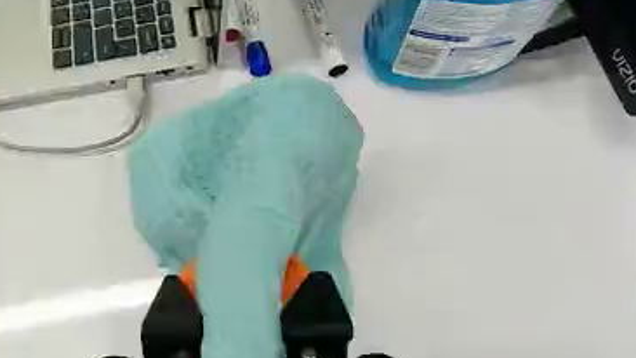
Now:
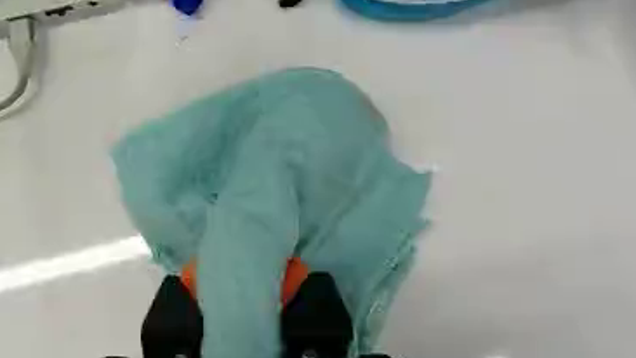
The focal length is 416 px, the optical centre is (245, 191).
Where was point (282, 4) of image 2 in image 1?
[331, 74]
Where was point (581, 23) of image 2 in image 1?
[555, 96]
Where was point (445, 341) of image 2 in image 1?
[458, 330]
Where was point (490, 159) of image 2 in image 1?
[489, 193]
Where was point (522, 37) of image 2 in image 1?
[510, 105]
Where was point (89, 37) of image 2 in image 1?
[186, 91]
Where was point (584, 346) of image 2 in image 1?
[567, 339]
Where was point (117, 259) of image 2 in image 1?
hidden
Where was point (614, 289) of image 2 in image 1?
[588, 295]
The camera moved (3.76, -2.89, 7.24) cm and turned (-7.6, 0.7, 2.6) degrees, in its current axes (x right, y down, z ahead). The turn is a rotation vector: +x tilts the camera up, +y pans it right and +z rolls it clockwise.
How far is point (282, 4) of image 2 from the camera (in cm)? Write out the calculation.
Match in image 1: (331, 74)
Lens distortion: small
With the camera's turn undone = (331, 74) rotated by (7.6, -0.7, -2.6) degrees = (323, 8)
Disparity in x = 323 − 282 = 41 px
Pixels from centre = 323 − 245 = 78 px
Depth = (focal length × move right − pixels from centre × move ahead) / disparity = (416 × 3.76 − 78 × 7.24) / 41 = (1564.16 − 564.72) / 41 = 999.44 / 41 = 24.4 cm
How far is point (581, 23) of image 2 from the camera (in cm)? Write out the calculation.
Match in image 1: (555, 96)
Lens distortion: small
With the camera's turn undone = (555, 96) rotated by (7.6, -0.7, -2.6) degrees = (554, 22)
Disparity in x = 554 − 581 = -27 px
Pixels from centre = 554 − 245 = 309 px
Depth = (focal length × move right − pixels from centre × move ahead) / disparity = (416 × 3.76 − 309 × 7.24) / (-27) = (1564.16 − 2237.16) / (-27) = -673 / (-27) = 24.9 cm
